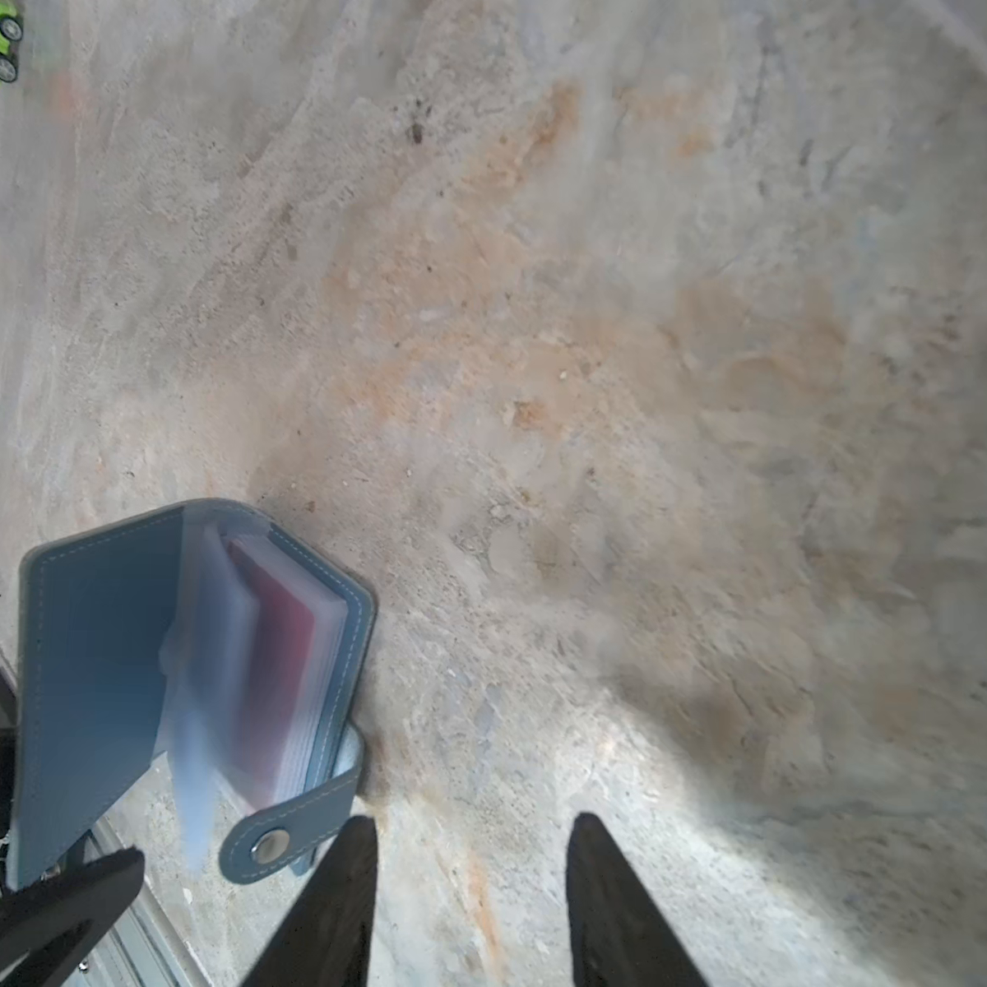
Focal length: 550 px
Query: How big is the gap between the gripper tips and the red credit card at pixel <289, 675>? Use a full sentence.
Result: Measured at the fingertips, my distance to the red credit card at pixel <289, 675> is 3.9 inches.
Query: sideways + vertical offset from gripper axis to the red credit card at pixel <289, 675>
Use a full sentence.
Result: Move the gripper 2.1 inches to the left and 1.2 inches down.
